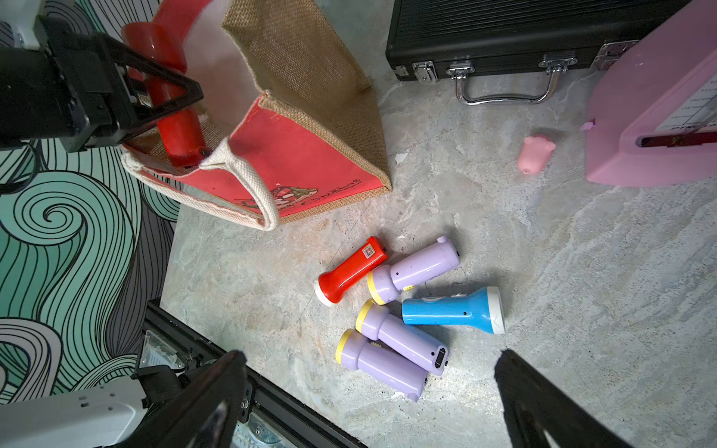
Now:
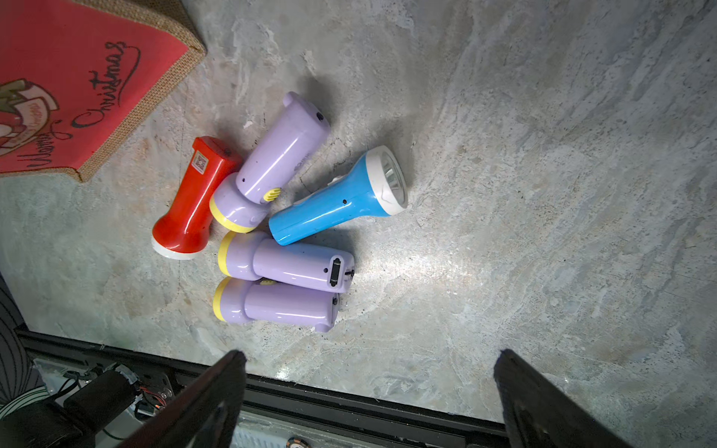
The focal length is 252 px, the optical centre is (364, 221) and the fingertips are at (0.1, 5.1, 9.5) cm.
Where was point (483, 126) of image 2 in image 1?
[568, 297]
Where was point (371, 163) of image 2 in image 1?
[491, 296]
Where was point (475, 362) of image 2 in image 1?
out of view
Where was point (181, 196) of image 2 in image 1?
[344, 264]
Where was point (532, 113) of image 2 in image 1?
[604, 302]
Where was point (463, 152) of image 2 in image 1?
[550, 309]
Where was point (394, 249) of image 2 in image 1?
[482, 358]
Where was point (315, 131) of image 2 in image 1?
[454, 261]
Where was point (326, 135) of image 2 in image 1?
[457, 265]
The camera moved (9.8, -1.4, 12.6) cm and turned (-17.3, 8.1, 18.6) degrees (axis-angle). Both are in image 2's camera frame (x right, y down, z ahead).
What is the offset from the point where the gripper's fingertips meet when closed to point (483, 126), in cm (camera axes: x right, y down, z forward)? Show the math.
Match in image 1: (568, 297)
Lens distortion: small, but non-square pixels can throw off triangulation
Depth ≈ 18.8 cm
Right of the camera ≈ 8.9 cm
Down from the camera ≈ -6.6 cm
Offset = (right, down, depth) - fingertips = (8.9, -6.6, 18.8) - (0.1, 5.1, 9.5) = (8.8, -11.7, 9.3) cm
Between the fingers? no
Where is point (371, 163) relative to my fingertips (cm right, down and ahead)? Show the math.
Match in image 1: (491, 296)
Lens distortion: small
Corrected for the turn = (491, 296) rotated by (17.3, -8.1, -18.6) degrees = (451, 182)
Shift in x = 451 - 371 = 80 px
Pixels from centre = 451 - 364 = 87 px
Depth = (focal length · move right - pixels from centre · move ahead) / shift = (252 · 9.8 - 87 · 12.6) / 80 = (2469.6 - 1096.2) / 80 = 1373.4 / 80 = 17.2 cm
Right of the camera ≈ 0.5 cm
Down from the camera ≈ -3.6 cm
Offset = (right, down, depth) - fingertips = (0.5, -3.6, 17.2) - (0.1, 5.1, 9.5) = (0.4, -8.7, 7.7) cm
Between the fingers? no
